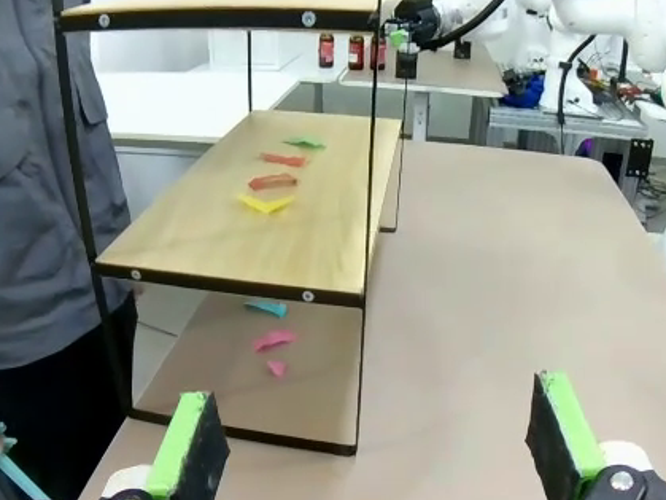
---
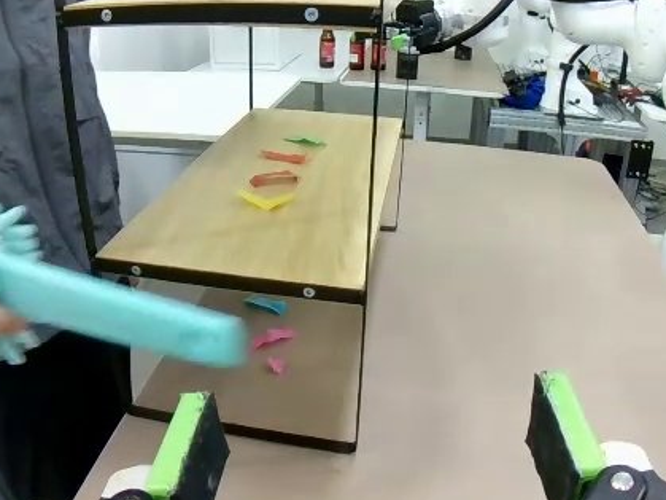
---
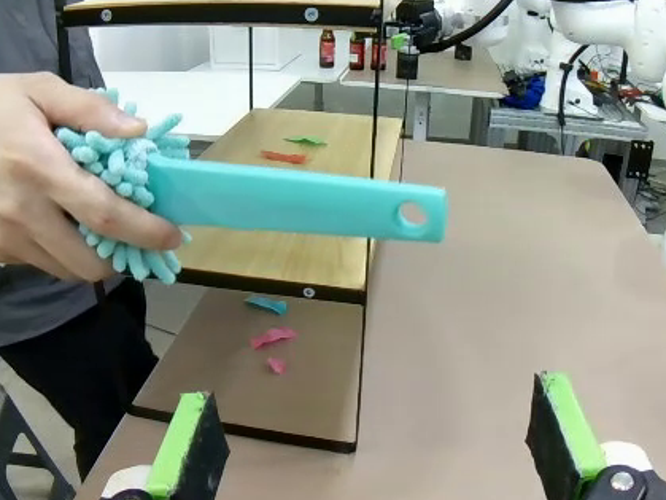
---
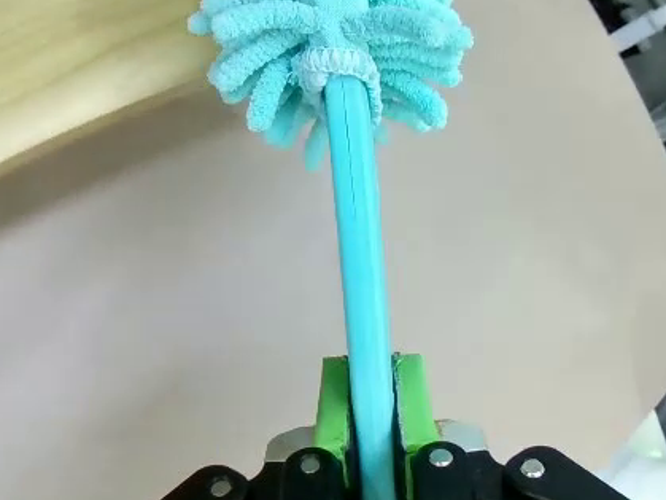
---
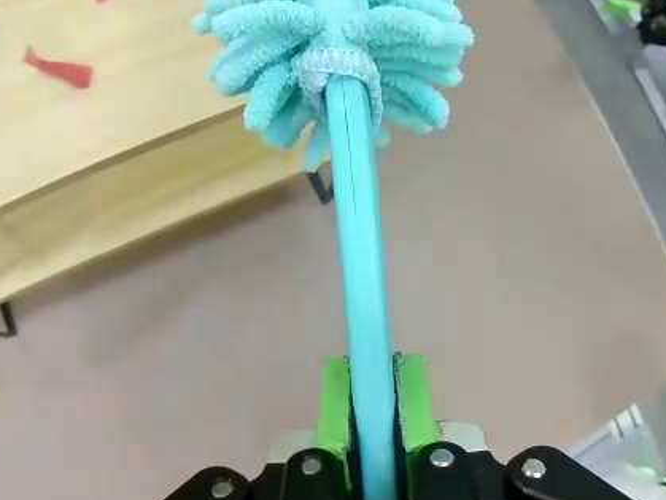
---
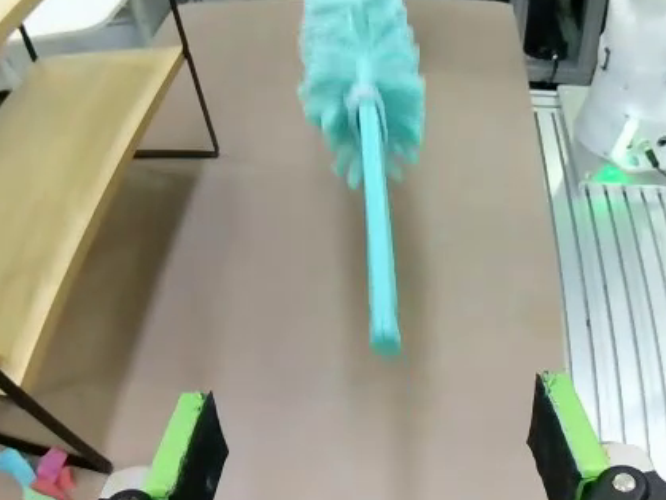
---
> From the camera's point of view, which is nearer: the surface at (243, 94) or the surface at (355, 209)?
The surface at (355, 209)
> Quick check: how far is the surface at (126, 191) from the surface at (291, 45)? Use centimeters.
35 cm
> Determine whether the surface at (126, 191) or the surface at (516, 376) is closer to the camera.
The surface at (516, 376)
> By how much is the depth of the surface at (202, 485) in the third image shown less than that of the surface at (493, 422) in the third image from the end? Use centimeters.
32 cm
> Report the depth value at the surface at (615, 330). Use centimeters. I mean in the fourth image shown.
51 cm
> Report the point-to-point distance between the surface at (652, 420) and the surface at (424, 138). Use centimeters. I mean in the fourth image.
56 cm
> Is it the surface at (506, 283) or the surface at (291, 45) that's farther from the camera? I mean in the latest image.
The surface at (291, 45)
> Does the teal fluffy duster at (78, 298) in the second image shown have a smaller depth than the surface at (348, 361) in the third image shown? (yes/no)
Yes
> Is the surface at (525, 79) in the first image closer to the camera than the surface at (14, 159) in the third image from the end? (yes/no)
No
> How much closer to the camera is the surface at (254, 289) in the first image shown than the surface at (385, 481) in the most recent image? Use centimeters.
6 cm
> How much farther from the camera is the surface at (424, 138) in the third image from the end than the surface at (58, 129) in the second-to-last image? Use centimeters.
15 cm
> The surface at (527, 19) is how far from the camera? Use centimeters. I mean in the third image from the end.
53 cm
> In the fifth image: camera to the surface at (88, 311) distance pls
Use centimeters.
61 cm
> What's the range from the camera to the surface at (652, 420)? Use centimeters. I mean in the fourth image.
71 cm
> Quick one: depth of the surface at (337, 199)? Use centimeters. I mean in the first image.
50 cm
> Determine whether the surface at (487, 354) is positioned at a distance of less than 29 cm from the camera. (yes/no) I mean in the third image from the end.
No
